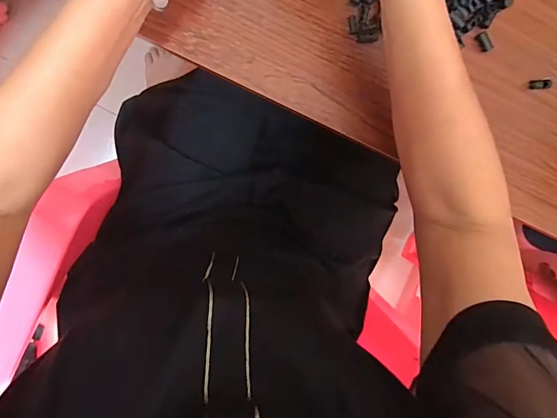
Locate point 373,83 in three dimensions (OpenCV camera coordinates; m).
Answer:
(0.087, -0.118, 0.359)

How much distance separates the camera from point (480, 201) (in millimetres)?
297

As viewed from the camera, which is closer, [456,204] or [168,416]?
[168,416]

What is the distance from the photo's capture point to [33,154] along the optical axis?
243 mm

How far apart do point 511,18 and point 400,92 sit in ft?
0.56

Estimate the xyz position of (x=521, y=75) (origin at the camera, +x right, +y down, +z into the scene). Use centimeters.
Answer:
(23.6, -13.3, 39.0)

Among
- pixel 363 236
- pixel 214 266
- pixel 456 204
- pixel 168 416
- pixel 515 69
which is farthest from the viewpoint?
pixel 363 236

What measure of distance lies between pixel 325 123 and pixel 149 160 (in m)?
0.23

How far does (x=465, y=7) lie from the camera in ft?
1.17

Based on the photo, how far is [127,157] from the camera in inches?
19.10

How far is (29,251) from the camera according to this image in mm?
334

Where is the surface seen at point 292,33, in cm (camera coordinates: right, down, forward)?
(1.2, -16.2, 34.3)

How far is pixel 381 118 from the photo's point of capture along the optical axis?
14.54 inches

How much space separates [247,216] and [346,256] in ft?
0.42

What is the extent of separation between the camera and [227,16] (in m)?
0.33

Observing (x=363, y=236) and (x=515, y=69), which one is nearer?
(x=515, y=69)

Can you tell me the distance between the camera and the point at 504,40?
37.8cm

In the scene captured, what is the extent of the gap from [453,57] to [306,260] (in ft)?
0.83

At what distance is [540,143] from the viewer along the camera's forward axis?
40.6 centimetres

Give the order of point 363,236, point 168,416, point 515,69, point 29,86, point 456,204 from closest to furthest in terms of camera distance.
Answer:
point 168,416 < point 29,86 < point 456,204 < point 515,69 < point 363,236

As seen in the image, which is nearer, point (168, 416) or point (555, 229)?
point (168, 416)

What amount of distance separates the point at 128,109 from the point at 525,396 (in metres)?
0.51

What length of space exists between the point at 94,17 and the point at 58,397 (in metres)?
0.21
